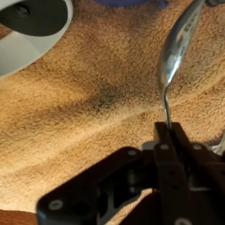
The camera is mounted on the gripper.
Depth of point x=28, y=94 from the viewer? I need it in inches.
8.2
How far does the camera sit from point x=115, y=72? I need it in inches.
8.0
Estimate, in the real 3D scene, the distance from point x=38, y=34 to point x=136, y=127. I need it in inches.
4.6
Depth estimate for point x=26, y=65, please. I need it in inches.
7.5
